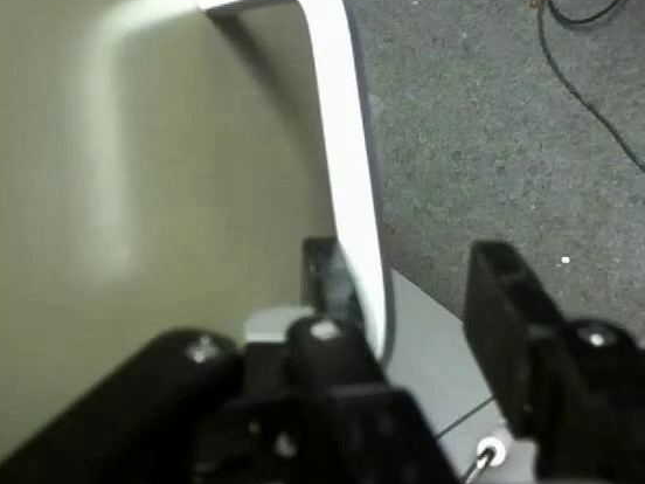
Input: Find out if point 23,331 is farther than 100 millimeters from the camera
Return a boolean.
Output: true
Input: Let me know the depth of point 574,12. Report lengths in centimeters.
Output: 130.3 centimeters
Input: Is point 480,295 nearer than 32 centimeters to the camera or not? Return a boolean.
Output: true
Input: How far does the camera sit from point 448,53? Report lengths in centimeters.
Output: 135.3 centimeters
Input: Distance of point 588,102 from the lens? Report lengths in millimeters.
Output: 1286 millimeters
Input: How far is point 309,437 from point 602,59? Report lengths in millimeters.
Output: 1278 millimeters
